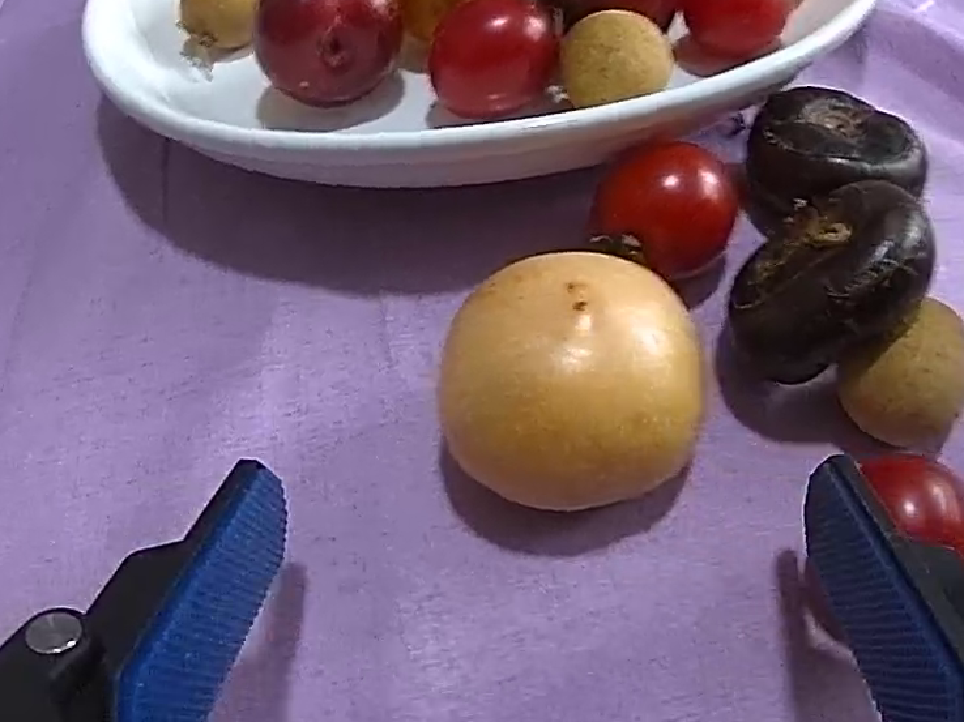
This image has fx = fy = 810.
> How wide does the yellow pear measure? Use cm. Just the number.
4.4
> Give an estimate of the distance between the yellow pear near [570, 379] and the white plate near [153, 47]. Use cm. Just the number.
18.5
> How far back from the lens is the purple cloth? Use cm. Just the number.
16.7
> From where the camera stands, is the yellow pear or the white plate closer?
yellow pear
